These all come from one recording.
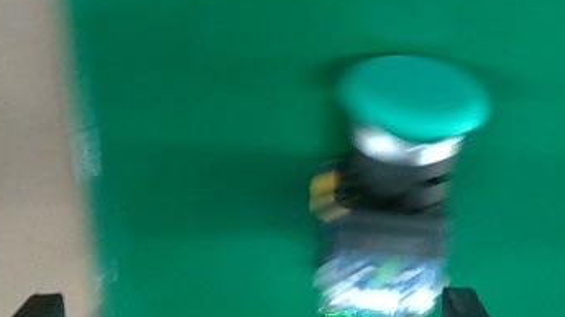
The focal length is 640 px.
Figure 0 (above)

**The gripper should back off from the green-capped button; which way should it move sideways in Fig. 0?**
left

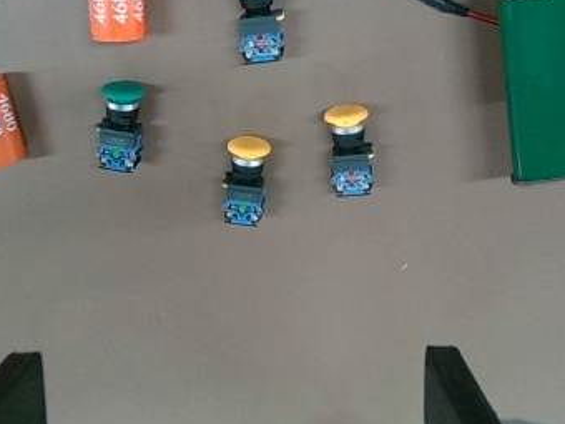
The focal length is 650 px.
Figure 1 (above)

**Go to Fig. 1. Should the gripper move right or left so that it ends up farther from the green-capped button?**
right

